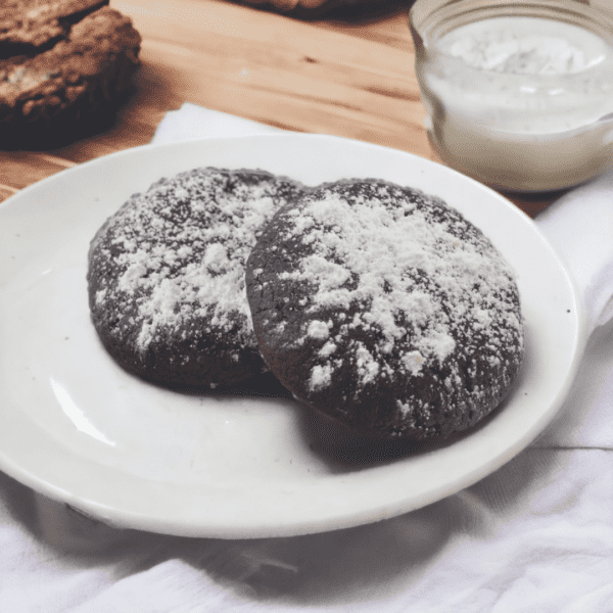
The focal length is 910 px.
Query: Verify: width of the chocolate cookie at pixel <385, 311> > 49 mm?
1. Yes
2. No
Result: 1
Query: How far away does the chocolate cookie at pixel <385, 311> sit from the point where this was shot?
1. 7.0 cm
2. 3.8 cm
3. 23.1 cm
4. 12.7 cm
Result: 3
